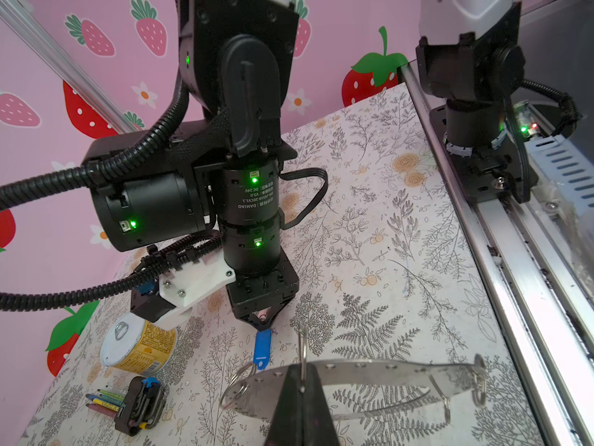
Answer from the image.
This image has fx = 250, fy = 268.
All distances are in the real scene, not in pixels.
Operator: For the log: distance between the point at 257,195 and the point at 108,193? Say it as you would aloud.
Robot: Ninety millimetres
Operator: Tell me the distance from the viewpoint to the point at 77,324. Say it as you would aloud.
Robot: Five hundred forty-three millimetres
Operator: How far are the point at 586,209 and the point at 506,431 from each other? Say it as you would aloud.
Robot: Two hundred eleven millimetres
Operator: Estimate how far from the lens the point at 257,195 is. Say it as you would aloud.
Robot: One hundred ninety millimetres
Operator: Guess how far the point at 575,416 is from the lens. Say it as you would aloud.
Robot: One hundred sixty-six millimetres
Operator: Between the point at 43,78 and the point at 77,324, what's the distance? Say it as you would aloud.
Robot: Five hundred thirty-four millimetres
